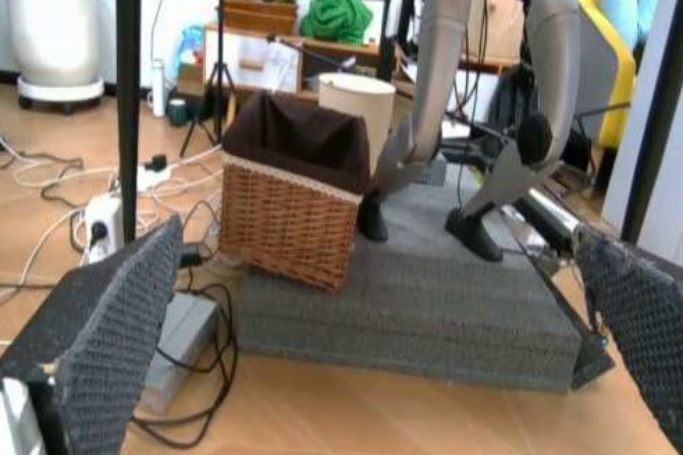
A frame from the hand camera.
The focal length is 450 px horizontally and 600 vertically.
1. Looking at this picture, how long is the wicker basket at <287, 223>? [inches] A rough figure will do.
11 inches
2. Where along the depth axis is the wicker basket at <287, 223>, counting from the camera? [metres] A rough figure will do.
0.97 metres
